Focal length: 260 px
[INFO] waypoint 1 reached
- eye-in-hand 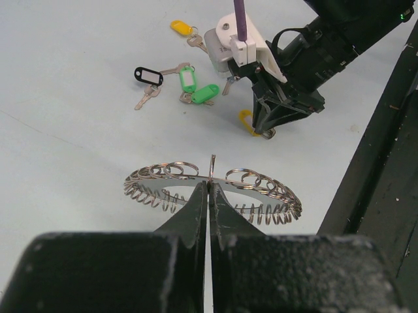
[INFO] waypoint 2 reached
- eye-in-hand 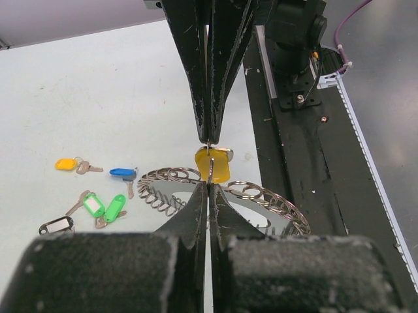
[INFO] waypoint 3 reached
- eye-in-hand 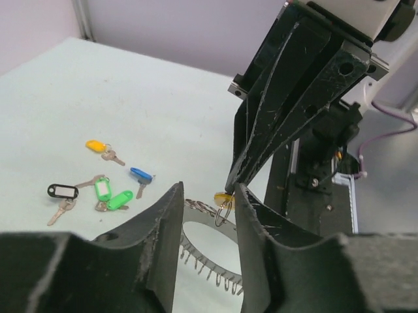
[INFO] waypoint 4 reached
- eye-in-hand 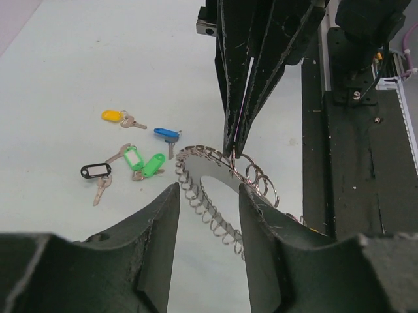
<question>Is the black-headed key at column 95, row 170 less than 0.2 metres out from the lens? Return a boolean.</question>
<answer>False</answer>
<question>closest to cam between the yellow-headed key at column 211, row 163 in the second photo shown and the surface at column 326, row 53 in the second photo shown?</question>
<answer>The yellow-headed key at column 211, row 163 in the second photo shown</answer>
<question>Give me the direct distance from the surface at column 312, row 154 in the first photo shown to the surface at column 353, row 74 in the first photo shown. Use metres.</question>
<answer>0.163 metres</answer>
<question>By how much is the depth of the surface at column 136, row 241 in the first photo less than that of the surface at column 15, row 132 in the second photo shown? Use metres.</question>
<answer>0.499 metres</answer>
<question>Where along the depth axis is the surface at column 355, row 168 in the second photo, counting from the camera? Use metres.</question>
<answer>0.382 metres</answer>
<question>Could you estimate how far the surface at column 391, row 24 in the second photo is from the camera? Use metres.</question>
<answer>0.508 metres</answer>
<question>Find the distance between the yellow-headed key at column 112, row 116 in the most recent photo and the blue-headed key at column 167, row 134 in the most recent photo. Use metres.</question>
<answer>0.122 metres</answer>
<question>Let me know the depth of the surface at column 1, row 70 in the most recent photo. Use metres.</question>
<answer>0.577 metres</answer>
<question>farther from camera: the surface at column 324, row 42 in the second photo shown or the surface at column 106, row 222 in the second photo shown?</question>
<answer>The surface at column 324, row 42 in the second photo shown</answer>
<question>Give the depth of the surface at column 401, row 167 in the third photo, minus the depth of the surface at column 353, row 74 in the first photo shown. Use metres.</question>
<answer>0.159 metres</answer>
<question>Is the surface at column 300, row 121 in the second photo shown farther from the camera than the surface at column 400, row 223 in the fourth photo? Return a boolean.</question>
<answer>True</answer>
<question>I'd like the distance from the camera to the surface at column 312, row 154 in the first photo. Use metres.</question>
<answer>0.368 metres</answer>
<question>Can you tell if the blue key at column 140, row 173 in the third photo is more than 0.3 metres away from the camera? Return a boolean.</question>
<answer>True</answer>
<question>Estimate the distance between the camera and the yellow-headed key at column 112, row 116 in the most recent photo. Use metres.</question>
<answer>0.477 metres</answer>
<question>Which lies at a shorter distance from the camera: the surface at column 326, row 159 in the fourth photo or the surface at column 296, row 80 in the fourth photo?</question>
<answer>The surface at column 326, row 159 in the fourth photo</answer>
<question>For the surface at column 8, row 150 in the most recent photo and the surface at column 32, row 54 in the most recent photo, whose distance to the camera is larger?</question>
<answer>The surface at column 32, row 54 in the most recent photo</answer>
